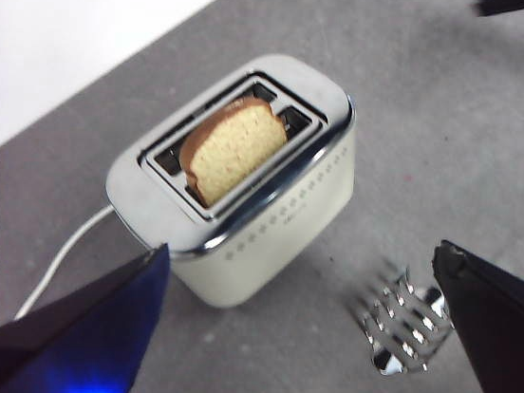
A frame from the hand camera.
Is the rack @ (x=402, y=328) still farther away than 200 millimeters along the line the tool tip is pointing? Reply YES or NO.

YES

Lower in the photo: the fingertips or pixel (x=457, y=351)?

pixel (x=457, y=351)

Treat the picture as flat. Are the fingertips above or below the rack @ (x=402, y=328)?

above

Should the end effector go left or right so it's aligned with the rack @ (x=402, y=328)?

right

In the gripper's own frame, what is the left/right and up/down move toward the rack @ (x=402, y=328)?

right by 111 millimeters, then down by 272 millimeters

